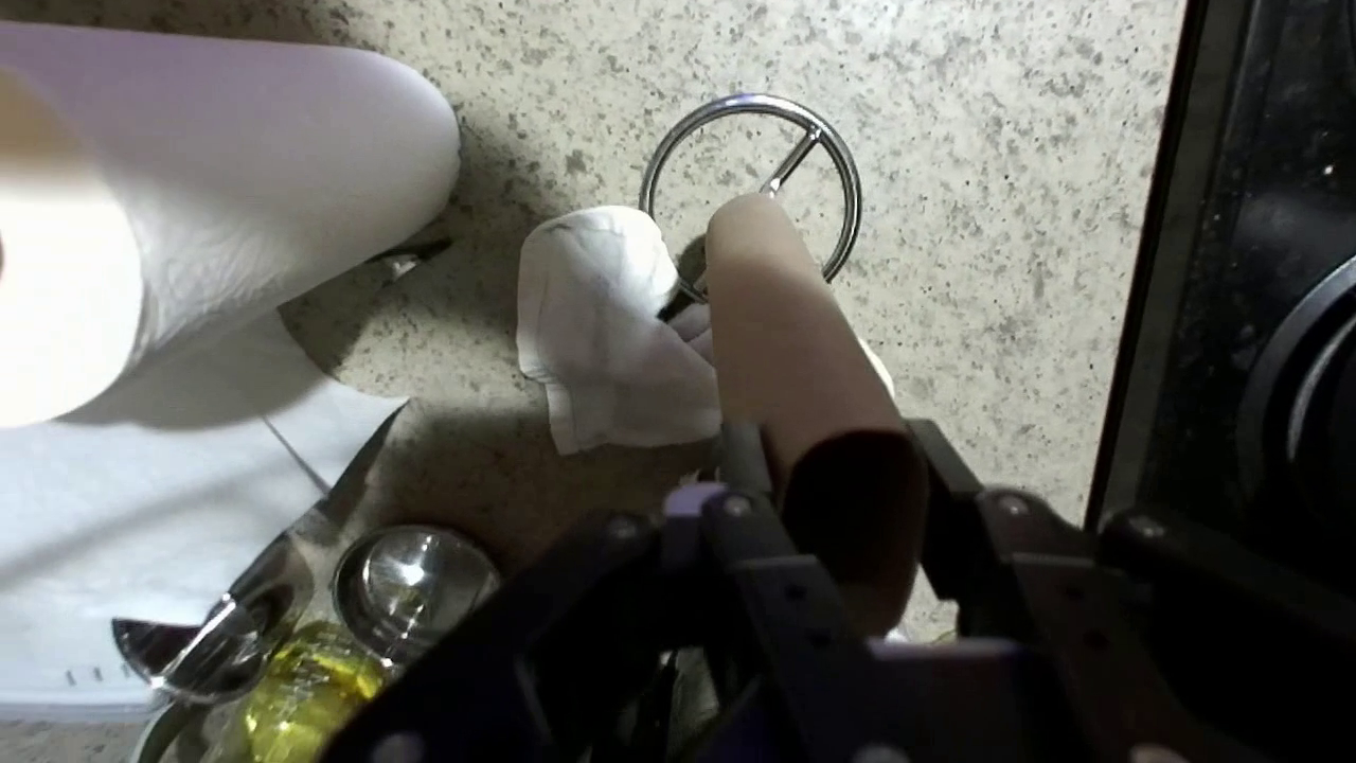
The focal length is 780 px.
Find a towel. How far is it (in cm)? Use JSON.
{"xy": [619, 364], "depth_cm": 47.3}
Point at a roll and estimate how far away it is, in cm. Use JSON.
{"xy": [224, 165], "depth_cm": 25.7}
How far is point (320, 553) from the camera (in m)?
0.580
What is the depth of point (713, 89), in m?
0.450
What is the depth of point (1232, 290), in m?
0.438
